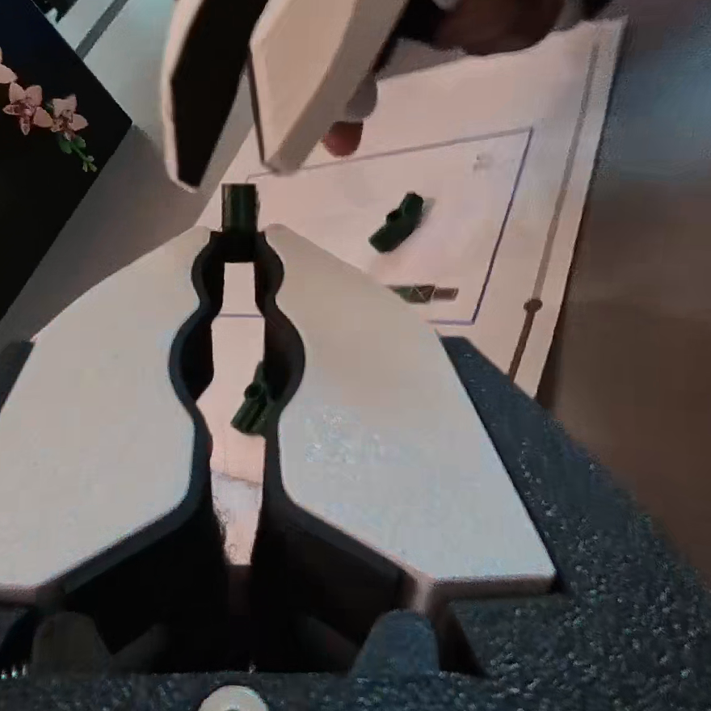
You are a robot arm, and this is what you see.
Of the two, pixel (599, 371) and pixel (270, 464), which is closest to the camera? Pixel (270, 464) is nearer the lens.
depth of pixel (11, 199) Depth: 342 millimetres.
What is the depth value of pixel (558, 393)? Roughly 177 millimetres.
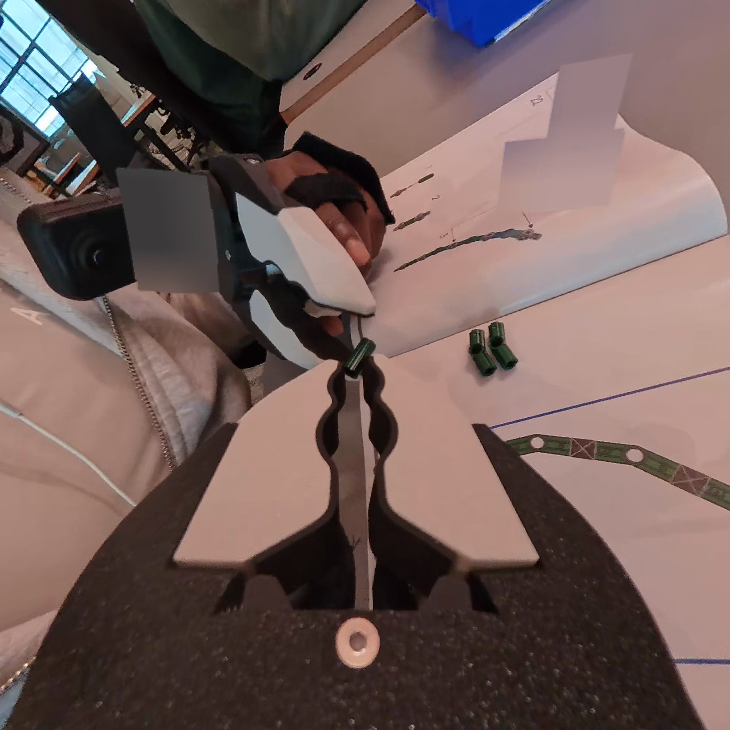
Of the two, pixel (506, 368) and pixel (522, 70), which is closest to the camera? Pixel (506, 368) is nearer the lens.
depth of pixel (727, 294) Depth: 146 millimetres.
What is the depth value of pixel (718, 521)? Roughly 112 millimetres.
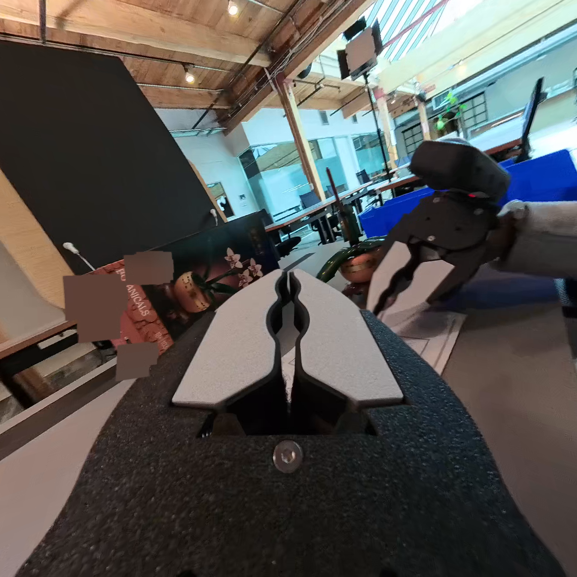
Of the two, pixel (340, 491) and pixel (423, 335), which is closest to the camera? Pixel (340, 491) is nearer the lens.
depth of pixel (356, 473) Depth: 47 millimetres.
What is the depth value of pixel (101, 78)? Roughly 477 millimetres.
